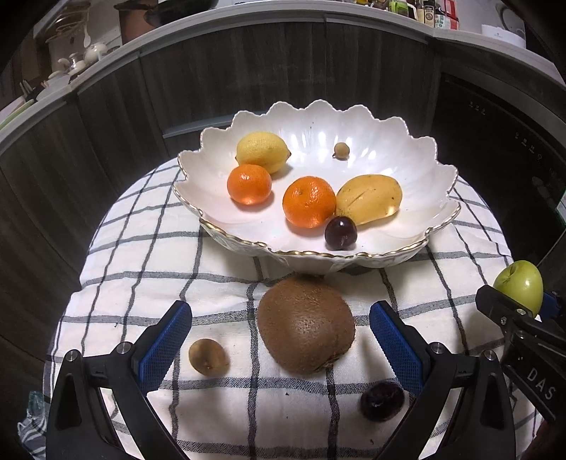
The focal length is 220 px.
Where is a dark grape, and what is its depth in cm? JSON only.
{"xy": [340, 233], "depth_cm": 16.8}
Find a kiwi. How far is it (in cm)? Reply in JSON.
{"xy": [306, 325], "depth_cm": 10.7}
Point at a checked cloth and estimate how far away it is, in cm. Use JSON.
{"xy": [148, 262], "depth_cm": 19.7}
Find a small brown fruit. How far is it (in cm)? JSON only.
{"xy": [341, 150], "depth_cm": 26.9}
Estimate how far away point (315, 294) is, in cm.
11.9
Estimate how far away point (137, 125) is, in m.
0.600
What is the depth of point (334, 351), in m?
0.105
